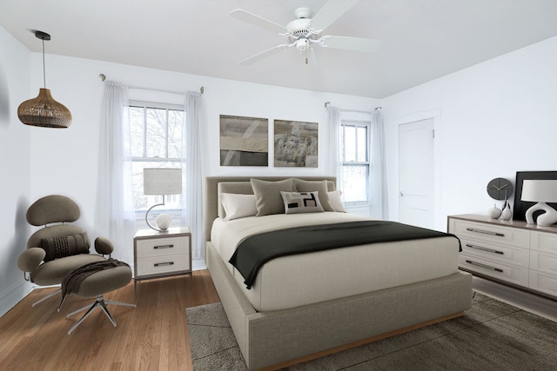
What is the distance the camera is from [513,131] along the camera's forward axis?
3.07 metres

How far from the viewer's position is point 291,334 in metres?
1.63

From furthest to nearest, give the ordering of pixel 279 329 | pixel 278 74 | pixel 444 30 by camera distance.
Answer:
pixel 278 74 > pixel 444 30 > pixel 279 329

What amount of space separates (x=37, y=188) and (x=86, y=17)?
194 cm

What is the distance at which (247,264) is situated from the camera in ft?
5.91

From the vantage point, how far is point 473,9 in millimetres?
2236

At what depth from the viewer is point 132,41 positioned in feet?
9.01

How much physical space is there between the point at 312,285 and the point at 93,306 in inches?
73.4

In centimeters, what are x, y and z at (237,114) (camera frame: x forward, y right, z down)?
(390, -60, -104)

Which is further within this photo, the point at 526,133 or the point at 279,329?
the point at 526,133

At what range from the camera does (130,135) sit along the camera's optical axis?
3.35 metres

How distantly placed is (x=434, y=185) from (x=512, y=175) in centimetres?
101

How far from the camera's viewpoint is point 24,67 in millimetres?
2844

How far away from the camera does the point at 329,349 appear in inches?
69.3

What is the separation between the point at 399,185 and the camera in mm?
4695

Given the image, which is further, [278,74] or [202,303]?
[278,74]

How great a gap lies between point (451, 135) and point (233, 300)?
365 centimetres

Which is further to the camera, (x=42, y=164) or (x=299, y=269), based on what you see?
(x=42, y=164)

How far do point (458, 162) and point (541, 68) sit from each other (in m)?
1.30

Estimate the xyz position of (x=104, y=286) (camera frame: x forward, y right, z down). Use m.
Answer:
(2.10, -1.37, 0.79)

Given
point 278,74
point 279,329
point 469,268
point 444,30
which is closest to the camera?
point 279,329

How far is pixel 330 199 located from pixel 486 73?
2464mm

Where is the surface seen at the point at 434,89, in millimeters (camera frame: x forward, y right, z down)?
(3957, 2310, -1428)
